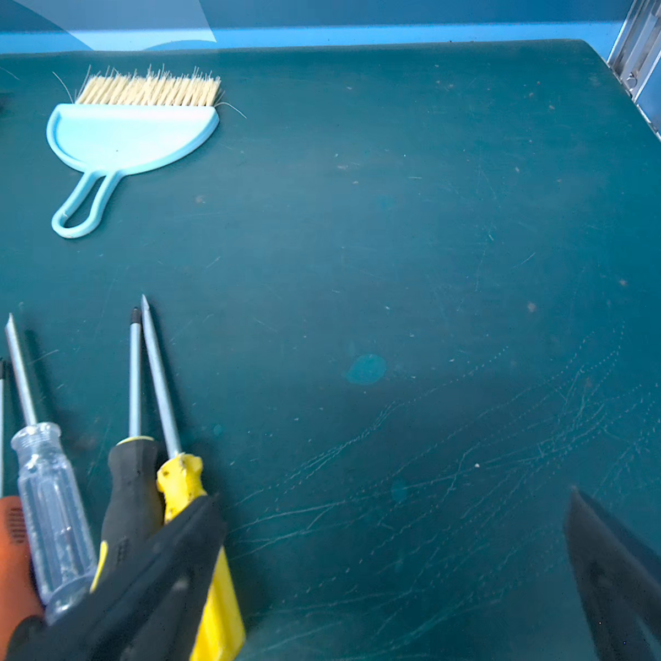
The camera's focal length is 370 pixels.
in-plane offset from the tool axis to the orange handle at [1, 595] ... Left 128 mm / down 44 mm.
